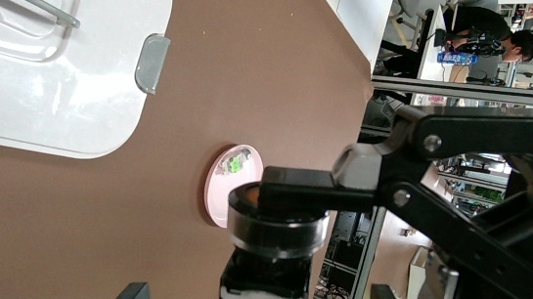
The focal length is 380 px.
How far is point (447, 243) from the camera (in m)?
0.153
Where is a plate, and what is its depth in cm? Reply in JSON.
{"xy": [238, 167], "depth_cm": 79.4}
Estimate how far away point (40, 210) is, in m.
0.488
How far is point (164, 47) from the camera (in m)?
0.411
